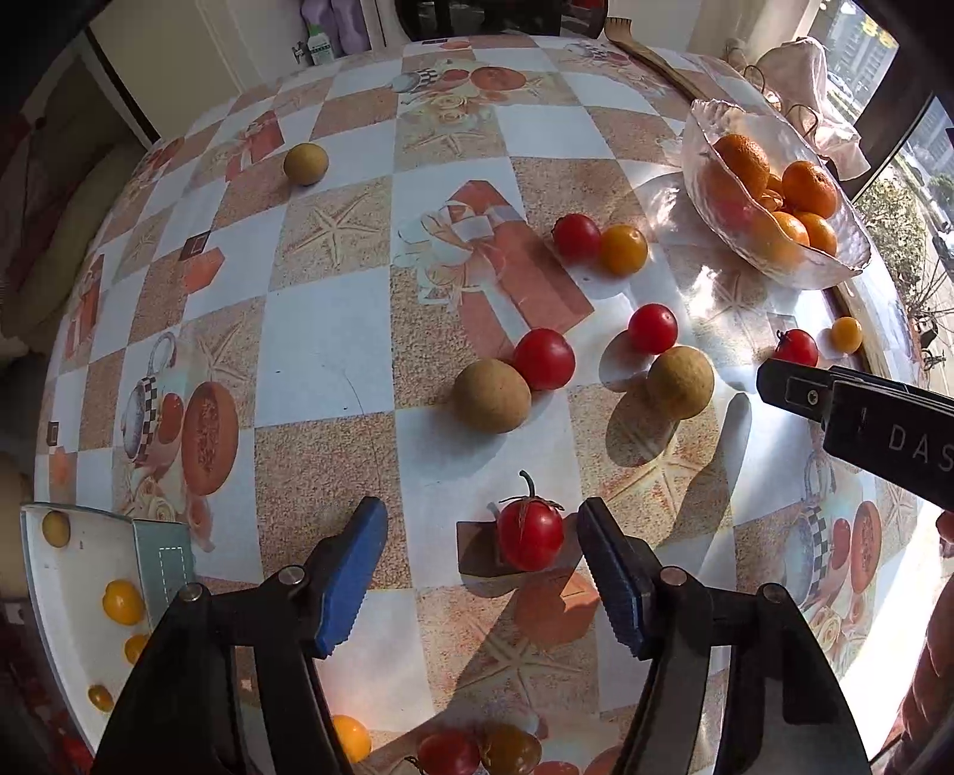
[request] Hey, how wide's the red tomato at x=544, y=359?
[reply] About 19 mm across.
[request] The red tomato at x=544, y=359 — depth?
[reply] I'd say 119 mm.
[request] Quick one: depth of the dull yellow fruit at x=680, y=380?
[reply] 111 mm, roughly.
